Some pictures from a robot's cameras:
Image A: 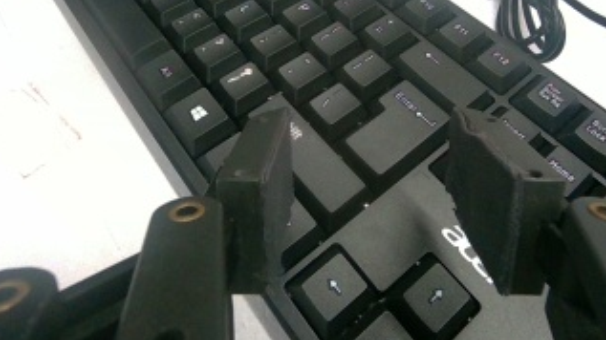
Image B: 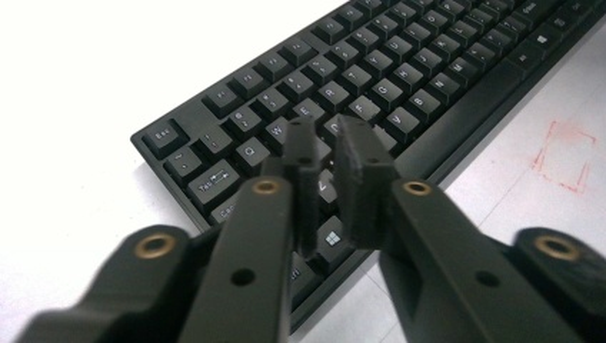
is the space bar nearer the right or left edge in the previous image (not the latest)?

left

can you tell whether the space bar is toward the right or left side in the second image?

right

